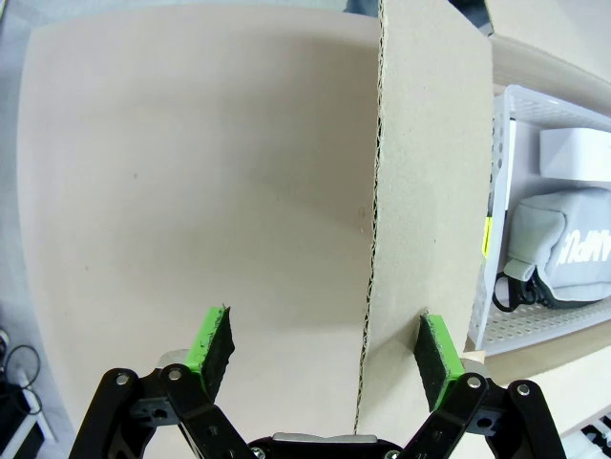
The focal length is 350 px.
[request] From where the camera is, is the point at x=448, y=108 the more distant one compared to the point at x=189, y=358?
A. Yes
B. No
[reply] A
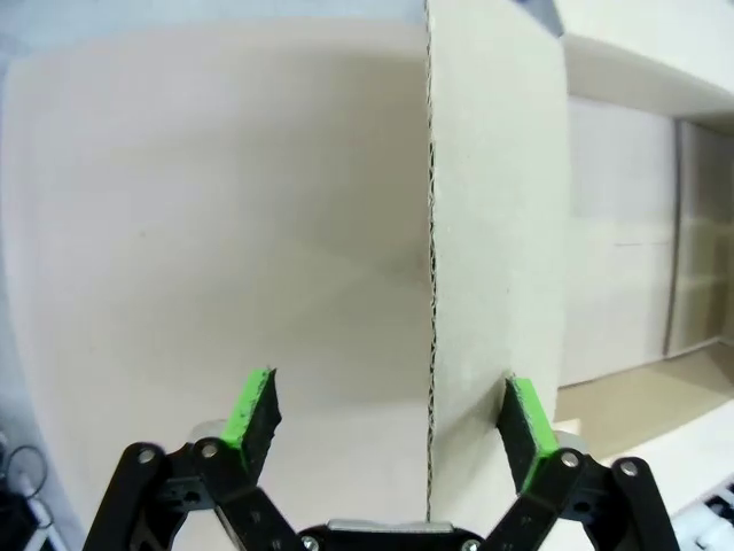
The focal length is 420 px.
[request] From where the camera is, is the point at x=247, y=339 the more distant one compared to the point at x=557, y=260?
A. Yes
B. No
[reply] A
